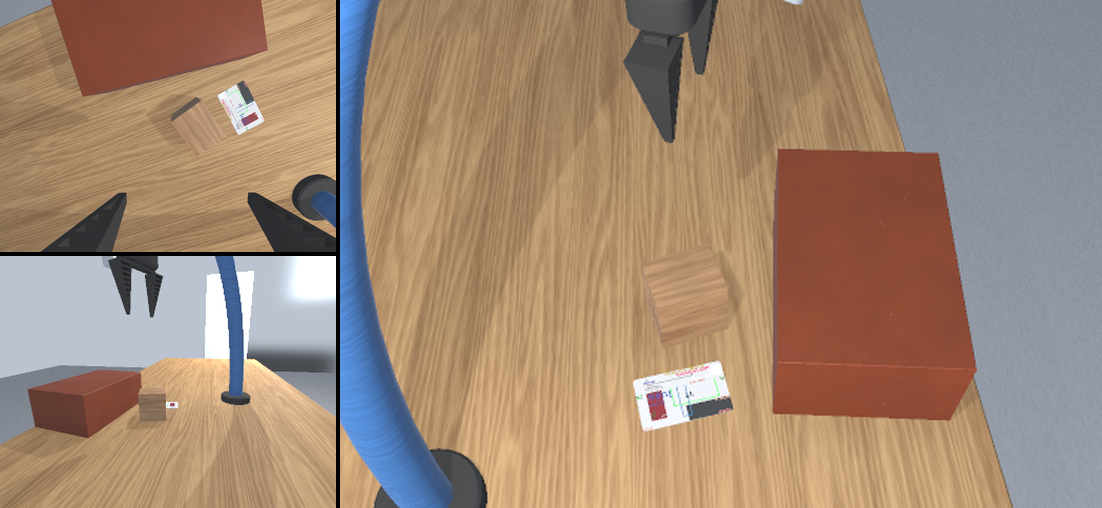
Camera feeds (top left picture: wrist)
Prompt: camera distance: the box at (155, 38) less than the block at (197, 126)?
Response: Yes

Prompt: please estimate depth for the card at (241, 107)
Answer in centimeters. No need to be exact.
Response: Approximately 36 centimeters

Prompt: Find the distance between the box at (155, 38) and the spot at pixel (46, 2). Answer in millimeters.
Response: Approximately 1078 millimeters

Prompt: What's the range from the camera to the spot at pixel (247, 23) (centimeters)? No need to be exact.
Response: Approximately 24 centimeters

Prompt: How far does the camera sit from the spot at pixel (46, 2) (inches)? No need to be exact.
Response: Approximately 39 inches

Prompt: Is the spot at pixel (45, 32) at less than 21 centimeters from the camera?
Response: No

